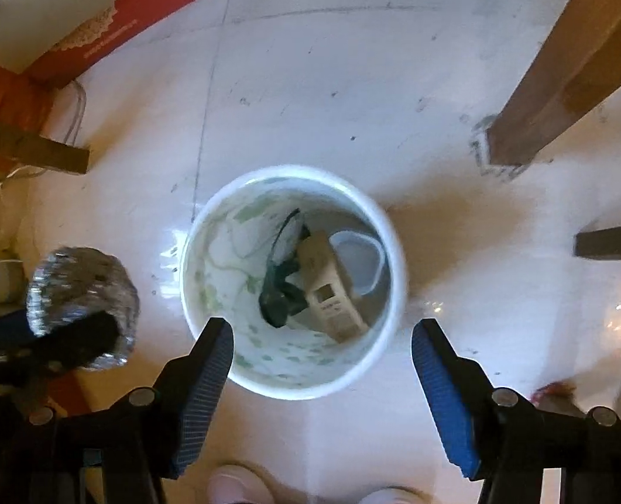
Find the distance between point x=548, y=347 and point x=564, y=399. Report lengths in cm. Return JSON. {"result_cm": 7.5}
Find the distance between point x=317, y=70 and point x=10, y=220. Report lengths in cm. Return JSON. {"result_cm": 71.3}
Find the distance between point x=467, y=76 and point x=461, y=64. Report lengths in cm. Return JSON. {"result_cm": 2.1}
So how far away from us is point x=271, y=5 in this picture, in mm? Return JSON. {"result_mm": 464}
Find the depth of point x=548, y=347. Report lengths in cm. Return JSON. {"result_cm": 37.6}
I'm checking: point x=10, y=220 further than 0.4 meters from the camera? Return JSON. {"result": true}
